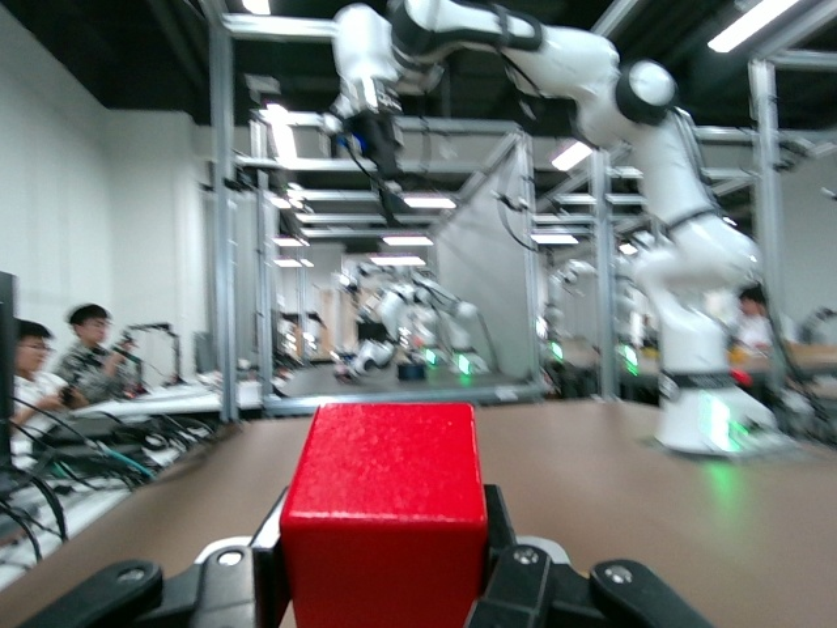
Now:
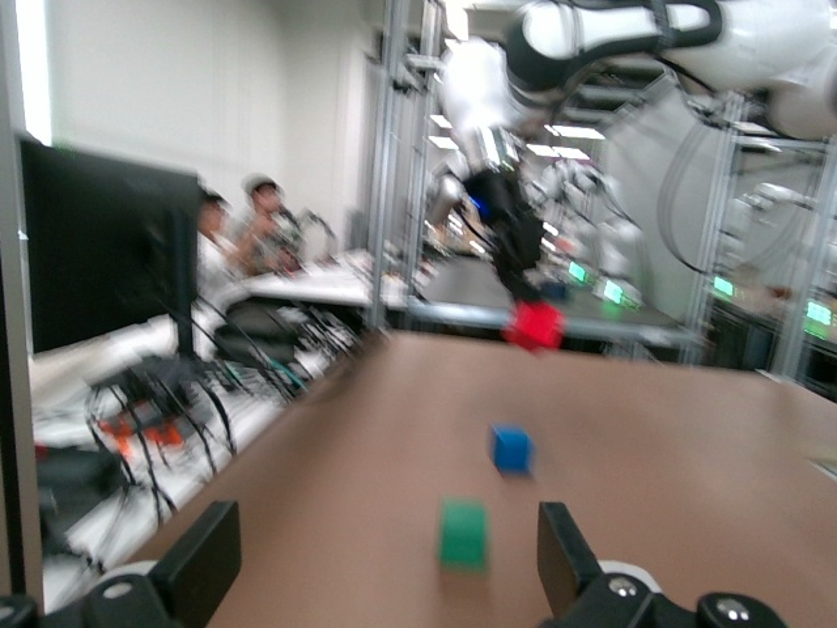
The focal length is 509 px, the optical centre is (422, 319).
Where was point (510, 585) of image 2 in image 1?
hidden
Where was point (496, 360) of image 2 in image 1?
hidden
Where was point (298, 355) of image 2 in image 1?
[145, 451]
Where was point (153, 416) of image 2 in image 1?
out of view
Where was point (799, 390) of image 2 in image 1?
[622, 402]
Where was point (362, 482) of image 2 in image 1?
[225, 528]
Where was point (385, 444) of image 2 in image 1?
[248, 498]
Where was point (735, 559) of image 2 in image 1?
[582, 507]
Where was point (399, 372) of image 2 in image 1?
[260, 447]
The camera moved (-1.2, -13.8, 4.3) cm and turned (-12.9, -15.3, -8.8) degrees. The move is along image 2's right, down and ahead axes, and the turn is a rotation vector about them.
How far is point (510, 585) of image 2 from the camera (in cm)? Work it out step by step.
Match in image 1: hidden, so can't triangulate
Estimated depth ≈ 51.7 cm
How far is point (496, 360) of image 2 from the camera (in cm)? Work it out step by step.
Match in image 1: hidden, so can't triangulate
Estimated depth ≈ 135.2 cm
